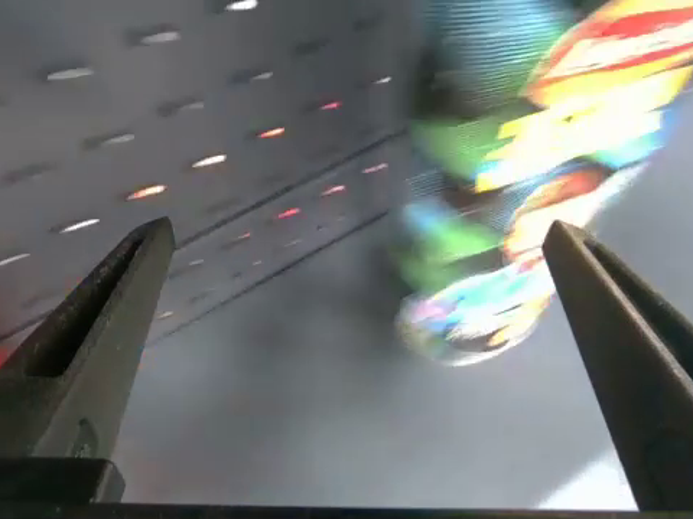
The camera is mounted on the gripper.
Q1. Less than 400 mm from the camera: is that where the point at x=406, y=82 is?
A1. Yes.

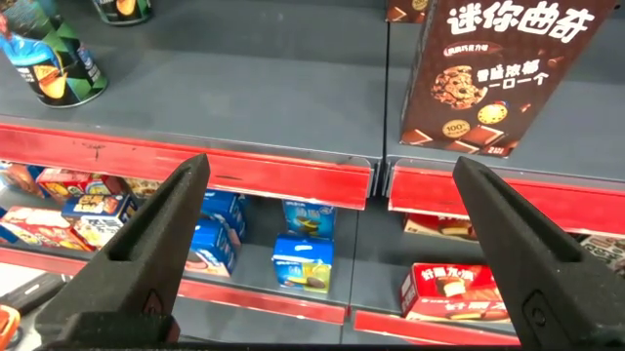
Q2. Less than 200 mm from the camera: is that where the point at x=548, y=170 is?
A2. No.

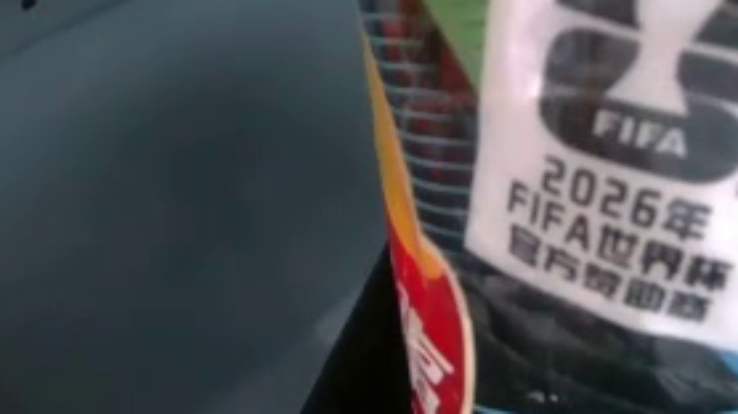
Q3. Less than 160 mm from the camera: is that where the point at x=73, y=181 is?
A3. No.

